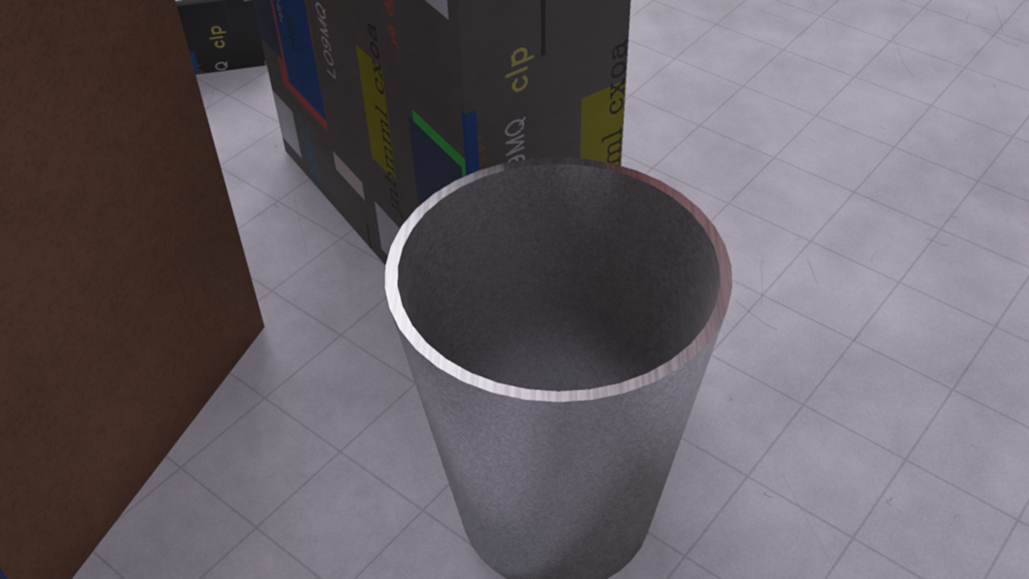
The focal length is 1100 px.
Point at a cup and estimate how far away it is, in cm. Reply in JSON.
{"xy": [558, 320], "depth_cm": 34.2}
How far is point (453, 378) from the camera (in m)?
0.255
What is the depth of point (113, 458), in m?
0.345
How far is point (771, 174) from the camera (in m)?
0.469
